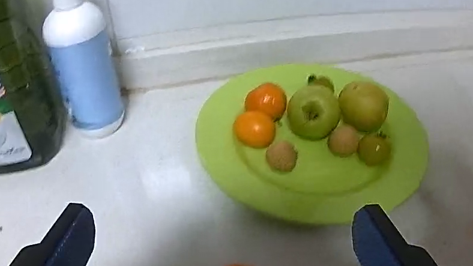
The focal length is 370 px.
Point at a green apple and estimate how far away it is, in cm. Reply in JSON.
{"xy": [312, 108], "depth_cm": 32.3}
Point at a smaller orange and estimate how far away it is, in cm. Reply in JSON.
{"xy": [256, 127], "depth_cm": 32.4}
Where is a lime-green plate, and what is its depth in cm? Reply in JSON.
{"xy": [325, 190], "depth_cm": 29.3}
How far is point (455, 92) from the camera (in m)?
0.405
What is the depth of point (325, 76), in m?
0.405
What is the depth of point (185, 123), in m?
0.378
